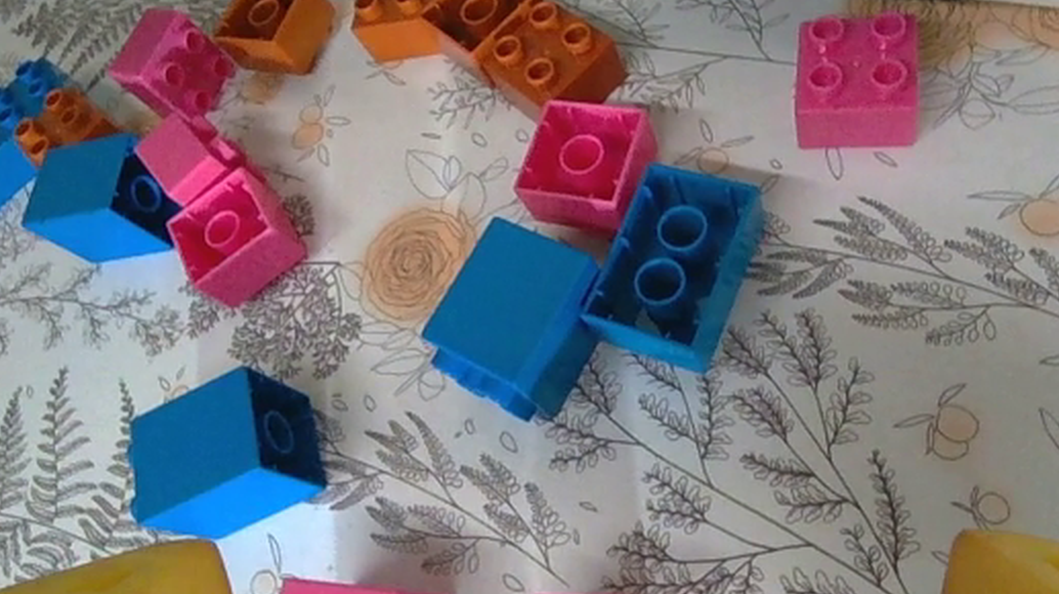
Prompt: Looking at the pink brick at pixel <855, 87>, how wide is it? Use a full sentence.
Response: The breadth of the pink brick at pixel <855, 87> is about 3.1 cm.

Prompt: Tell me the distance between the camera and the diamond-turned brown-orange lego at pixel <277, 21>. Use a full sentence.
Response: From the look of it, the diamond-turned brown-orange lego at pixel <277, 21> is 29.7 cm from the camera.

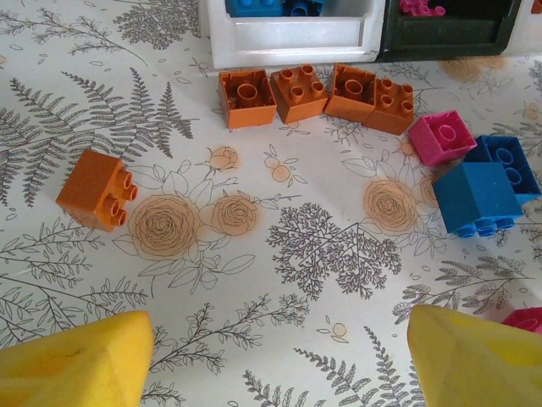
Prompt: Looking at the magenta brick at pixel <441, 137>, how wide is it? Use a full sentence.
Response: The breadth of the magenta brick at pixel <441, 137> is about 3.8 cm.

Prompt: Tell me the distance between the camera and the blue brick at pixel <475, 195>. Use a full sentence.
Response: From the look of it, the blue brick at pixel <475, 195> is 20.2 cm from the camera.

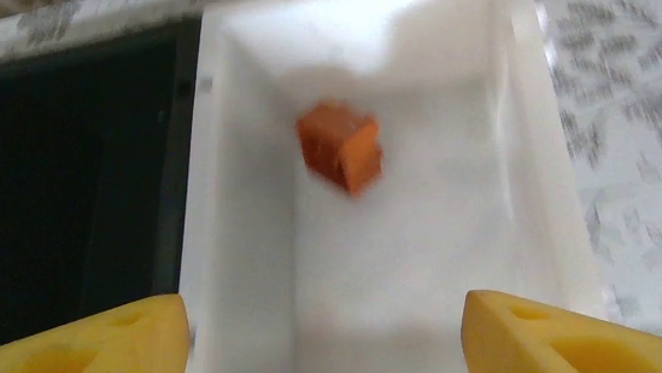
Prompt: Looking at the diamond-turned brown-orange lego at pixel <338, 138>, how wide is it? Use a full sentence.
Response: The breadth of the diamond-turned brown-orange lego at pixel <338, 138> is about 4.2 cm.

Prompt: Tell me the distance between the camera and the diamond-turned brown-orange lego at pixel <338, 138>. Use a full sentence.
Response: From the look of it, the diamond-turned brown-orange lego at pixel <338, 138> is 19.4 cm from the camera.

